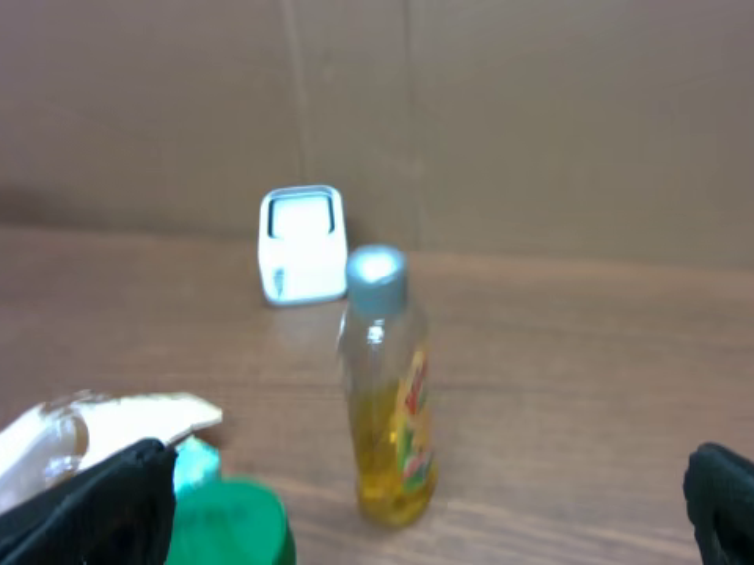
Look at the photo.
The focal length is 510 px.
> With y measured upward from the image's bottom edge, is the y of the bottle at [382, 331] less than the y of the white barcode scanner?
yes
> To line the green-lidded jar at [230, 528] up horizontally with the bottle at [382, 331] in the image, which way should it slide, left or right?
right
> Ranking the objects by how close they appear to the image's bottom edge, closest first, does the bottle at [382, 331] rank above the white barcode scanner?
yes
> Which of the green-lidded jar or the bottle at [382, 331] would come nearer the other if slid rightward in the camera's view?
the green-lidded jar
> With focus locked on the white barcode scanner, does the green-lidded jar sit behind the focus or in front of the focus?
in front of the focus
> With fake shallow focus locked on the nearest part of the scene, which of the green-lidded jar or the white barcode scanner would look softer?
the white barcode scanner
